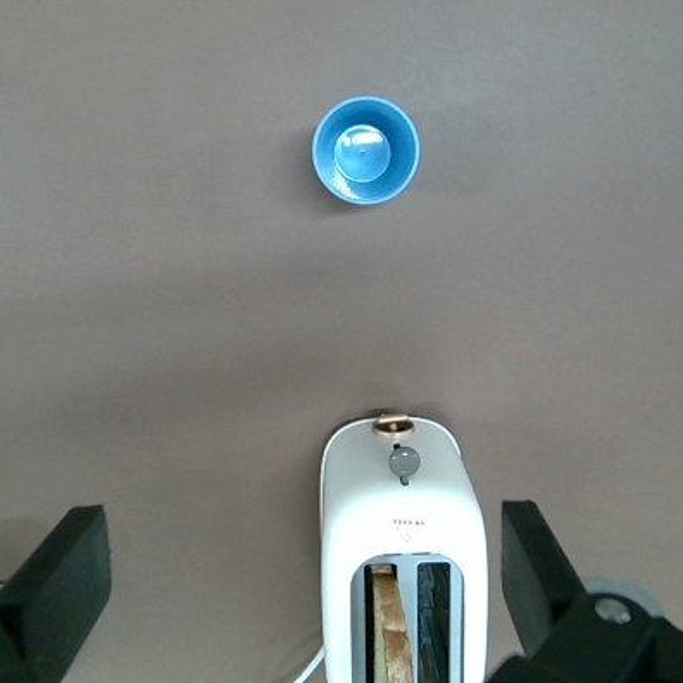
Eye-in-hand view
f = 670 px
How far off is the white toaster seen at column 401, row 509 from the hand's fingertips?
0.370 meters.
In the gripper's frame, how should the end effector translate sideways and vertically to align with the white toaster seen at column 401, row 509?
Right: 0.053 meters, down: 0.161 meters.
